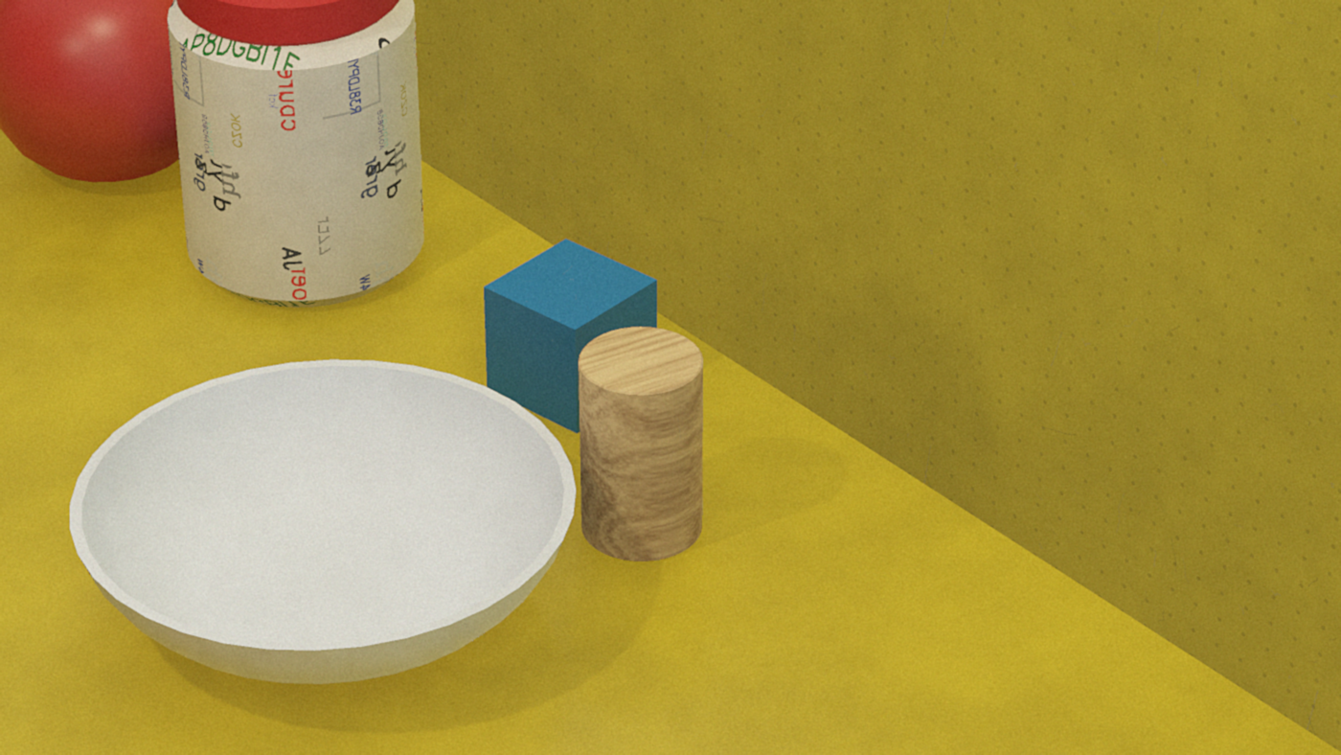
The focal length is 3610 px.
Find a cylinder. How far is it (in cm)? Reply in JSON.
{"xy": [641, 443], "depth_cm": 93.7}
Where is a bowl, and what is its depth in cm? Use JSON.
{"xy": [323, 518], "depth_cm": 96.8}
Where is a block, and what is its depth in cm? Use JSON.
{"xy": [557, 324], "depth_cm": 99.4}
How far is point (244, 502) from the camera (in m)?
0.968
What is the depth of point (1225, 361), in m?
1.300
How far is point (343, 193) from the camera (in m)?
1.040
